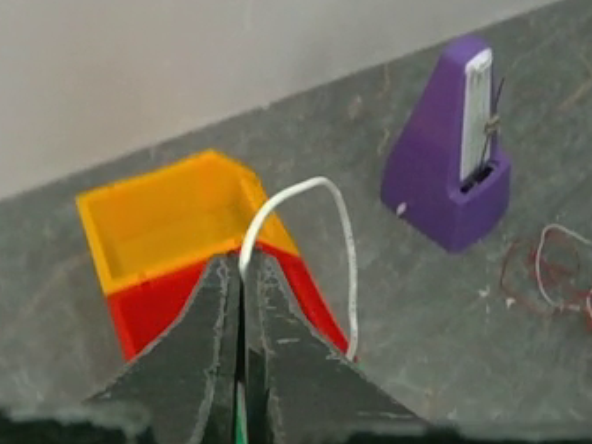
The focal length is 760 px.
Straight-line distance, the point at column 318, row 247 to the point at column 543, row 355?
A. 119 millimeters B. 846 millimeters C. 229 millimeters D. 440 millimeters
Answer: C
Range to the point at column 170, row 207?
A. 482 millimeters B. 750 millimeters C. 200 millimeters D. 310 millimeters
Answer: B
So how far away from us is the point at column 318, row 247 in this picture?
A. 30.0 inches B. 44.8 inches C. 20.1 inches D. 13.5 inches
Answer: A
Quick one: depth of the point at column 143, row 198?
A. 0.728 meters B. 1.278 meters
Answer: A
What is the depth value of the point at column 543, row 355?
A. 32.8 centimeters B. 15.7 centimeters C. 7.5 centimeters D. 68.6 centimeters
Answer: D
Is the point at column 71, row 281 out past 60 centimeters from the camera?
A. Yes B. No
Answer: A
